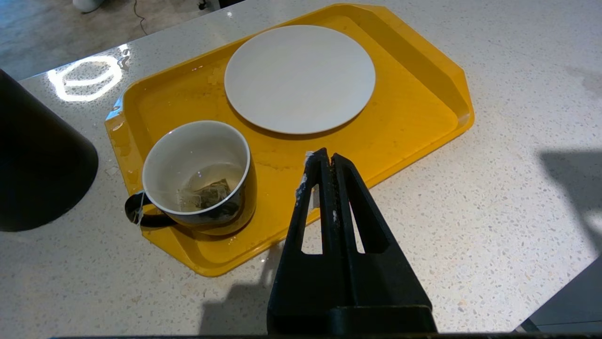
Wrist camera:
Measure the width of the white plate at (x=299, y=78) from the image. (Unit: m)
roughly 0.20 metres
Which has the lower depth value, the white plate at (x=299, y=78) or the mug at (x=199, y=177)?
the mug
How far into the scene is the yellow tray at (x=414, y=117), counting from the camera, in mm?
roughly 401 millimetres
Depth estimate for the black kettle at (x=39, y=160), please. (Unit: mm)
roughly 300 millimetres
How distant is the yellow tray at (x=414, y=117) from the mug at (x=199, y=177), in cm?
roughly 28 centimetres
